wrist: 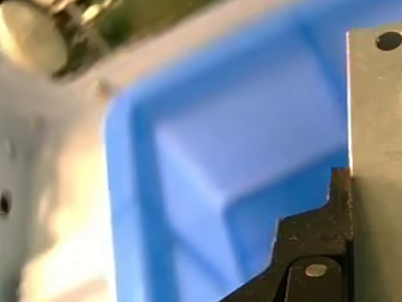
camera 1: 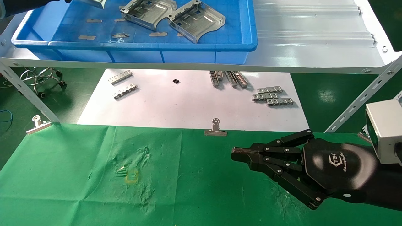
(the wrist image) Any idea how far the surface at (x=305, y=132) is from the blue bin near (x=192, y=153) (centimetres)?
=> About 5.0 centimeters apart.
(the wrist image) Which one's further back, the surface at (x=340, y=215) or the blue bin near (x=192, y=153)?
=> The blue bin near (x=192, y=153), it's more distant.
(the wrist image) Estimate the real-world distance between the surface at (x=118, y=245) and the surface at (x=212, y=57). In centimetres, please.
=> It's about 8.8 centimeters.
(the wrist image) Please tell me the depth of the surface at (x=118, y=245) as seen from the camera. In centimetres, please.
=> About 20.6 centimeters from the camera.
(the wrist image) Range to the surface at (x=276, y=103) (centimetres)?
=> Close to 27.0 centimeters.
